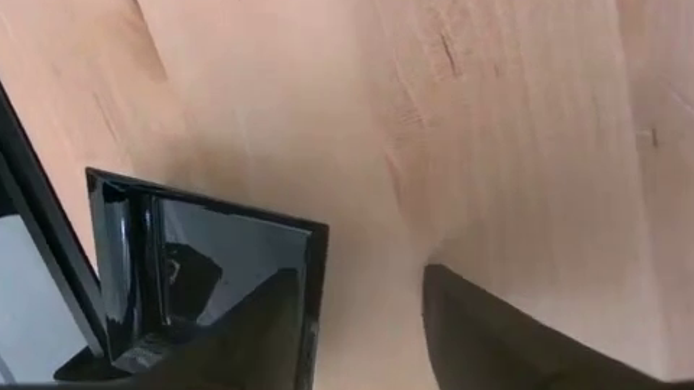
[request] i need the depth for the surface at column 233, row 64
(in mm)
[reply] 99
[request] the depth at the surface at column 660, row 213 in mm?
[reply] 84
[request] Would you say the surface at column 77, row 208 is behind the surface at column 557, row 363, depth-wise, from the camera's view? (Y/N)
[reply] Y
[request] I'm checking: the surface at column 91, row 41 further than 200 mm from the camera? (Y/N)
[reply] N
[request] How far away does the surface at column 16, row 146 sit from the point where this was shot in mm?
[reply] 127
